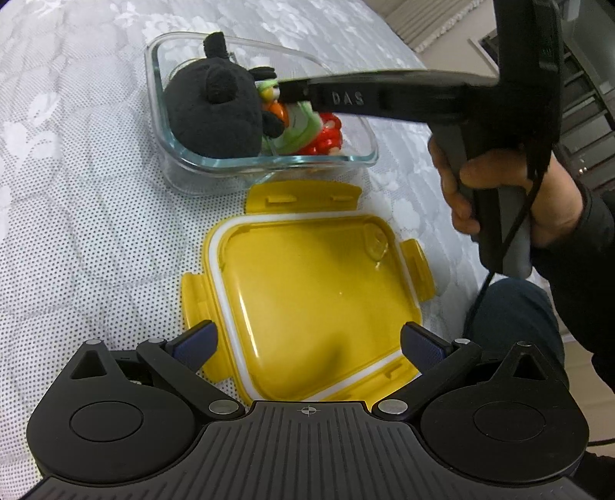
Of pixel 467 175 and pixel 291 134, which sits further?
pixel 291 134

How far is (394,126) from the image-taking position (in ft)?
1.315

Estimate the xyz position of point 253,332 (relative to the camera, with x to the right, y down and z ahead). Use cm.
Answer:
(-3.4, 4.9, 17.6)

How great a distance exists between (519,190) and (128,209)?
0.235 m

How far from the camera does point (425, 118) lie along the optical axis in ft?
0.355

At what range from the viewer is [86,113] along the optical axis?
15.0cm

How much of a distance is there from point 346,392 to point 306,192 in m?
0.156

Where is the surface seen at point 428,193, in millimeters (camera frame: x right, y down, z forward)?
(173, -87, 381)

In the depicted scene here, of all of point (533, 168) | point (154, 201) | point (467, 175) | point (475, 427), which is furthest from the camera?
point (154, 201)

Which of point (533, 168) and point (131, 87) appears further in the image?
point (131, 87)

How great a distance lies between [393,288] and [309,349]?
0.108 meters

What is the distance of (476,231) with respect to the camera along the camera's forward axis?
0.169m

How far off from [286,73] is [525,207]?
0.979 ft

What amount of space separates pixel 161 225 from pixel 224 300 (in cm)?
6.2

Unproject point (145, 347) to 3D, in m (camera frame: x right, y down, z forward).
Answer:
(-0.057, 0.033, 0.085)

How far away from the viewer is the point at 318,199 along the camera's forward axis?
0.235 m

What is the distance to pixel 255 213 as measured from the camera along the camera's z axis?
20.6cm

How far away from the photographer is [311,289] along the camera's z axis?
0.695ft

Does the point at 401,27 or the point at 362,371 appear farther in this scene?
the point at 401,27

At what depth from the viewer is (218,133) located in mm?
149

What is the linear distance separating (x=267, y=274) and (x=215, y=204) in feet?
0.206

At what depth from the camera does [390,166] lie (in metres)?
0.343

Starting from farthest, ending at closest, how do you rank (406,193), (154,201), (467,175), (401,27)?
1. (401,27)
2. (406,193)
3. (154,201)
4. (467,175)
